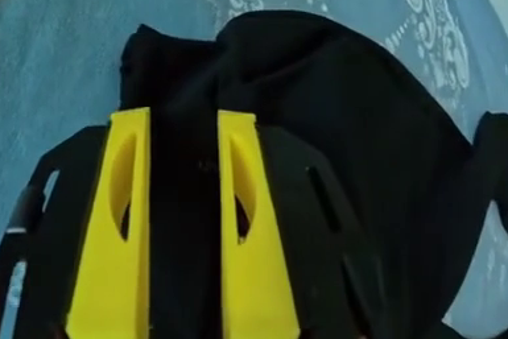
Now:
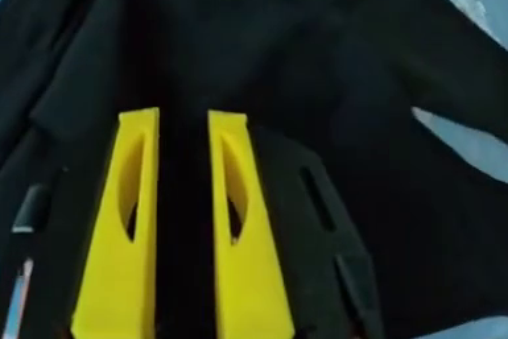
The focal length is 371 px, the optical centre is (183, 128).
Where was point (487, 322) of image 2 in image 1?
out of view
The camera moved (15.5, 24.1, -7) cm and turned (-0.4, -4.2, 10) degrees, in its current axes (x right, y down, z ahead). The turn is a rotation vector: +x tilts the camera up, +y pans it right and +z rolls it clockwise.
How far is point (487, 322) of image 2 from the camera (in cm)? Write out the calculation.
In image 1: out of view, so can't triangulate
Depth by eye ≈ 54.5 cm
